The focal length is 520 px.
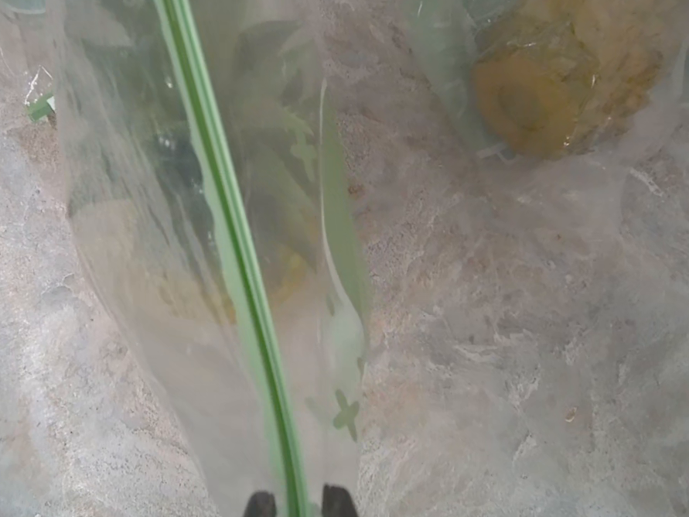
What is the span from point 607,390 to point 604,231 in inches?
4.45

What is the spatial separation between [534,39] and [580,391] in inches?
9.57

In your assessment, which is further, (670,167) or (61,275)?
(670,167)

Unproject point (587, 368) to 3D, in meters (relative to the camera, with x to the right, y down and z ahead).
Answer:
(0.180, 0.075, 0.421)

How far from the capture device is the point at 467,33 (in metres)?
0.34

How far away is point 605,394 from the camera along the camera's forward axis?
0.42 metres

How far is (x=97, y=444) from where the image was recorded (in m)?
0.36

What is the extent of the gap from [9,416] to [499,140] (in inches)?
16.00

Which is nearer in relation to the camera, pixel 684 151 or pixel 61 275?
pixel 61 275

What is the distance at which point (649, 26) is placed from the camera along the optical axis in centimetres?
33.0

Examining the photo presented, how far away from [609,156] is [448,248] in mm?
156

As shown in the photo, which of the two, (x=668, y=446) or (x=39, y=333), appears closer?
(x=39, y=333)

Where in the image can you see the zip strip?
(187, 46)

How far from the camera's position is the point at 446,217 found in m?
0.41

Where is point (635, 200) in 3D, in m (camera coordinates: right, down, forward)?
(0.232, -0.046, 0.443)

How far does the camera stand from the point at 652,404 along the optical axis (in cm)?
42.6

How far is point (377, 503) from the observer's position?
1.263 feet

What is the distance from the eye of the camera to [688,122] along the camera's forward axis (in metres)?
0.46
